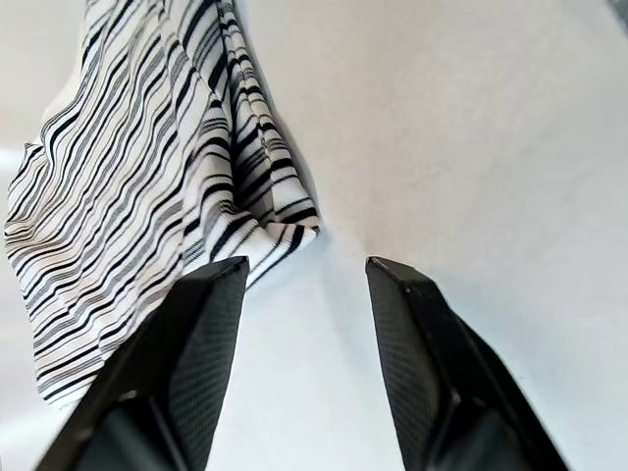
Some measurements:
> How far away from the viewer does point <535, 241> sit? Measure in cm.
approx. 8.5 centimetres
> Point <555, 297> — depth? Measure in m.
approx. 0.083 metres
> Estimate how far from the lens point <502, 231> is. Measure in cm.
approx. 8.9 centimetres
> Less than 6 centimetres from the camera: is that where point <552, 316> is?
no
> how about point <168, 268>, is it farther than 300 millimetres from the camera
no
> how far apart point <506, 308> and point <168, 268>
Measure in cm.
approx. 15.6 centimetres
